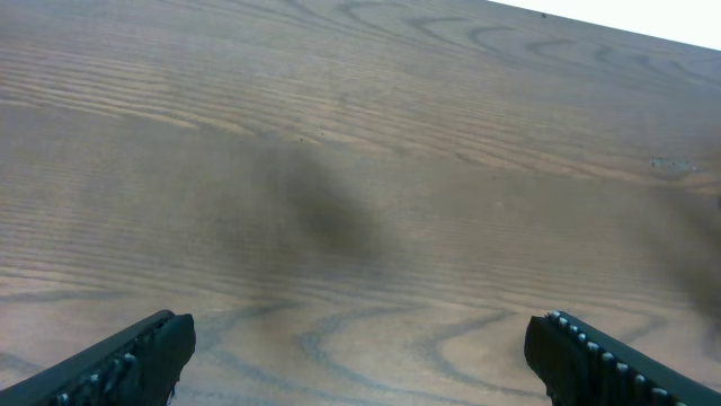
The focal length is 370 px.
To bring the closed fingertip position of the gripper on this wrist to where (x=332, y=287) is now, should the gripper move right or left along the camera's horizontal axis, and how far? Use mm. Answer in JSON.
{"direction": "left", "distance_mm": 28}

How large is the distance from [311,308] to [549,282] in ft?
0.862

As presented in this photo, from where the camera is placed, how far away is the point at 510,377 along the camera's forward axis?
0.349m

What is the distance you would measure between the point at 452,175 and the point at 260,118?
0.236 metres

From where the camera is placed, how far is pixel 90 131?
372 millimetres

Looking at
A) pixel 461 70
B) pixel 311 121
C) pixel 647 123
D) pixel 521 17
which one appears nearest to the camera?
pixel 311 121

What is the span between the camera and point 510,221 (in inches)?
16.95

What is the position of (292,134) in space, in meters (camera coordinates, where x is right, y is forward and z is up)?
(-0.081, 0.421, 0.079)

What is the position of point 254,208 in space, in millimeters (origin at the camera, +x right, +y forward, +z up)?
(-111, 372, -5)

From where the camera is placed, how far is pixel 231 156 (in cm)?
39.3

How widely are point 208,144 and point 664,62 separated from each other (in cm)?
78.5

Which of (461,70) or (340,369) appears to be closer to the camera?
(340,369)

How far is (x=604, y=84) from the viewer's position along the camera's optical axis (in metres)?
0.591

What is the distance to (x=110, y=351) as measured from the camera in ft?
0.228

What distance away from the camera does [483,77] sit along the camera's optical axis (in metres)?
0.536

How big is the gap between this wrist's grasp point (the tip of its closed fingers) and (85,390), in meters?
0.057

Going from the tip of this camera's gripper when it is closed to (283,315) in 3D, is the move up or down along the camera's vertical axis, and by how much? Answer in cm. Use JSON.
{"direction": "down", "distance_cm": 6.8}

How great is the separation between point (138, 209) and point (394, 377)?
0.942 ft

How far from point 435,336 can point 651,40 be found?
0.725 m

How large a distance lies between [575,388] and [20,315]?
38.9 cm

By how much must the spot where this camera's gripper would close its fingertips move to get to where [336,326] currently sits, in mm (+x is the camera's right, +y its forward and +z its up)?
(-24, 242, -79)

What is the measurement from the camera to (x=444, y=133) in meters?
0.470

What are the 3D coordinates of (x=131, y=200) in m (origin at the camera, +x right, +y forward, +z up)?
(-0.223, 0.350, 0.003)

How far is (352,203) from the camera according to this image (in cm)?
39.8

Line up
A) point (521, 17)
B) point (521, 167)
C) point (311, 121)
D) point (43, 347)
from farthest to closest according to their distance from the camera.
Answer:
1. point (521, 17)
2. point (521, 167)
3. point (311, 121)
4. point (43, 347)

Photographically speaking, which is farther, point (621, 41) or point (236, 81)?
point (621, 41)

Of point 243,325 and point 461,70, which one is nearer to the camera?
point 243,325
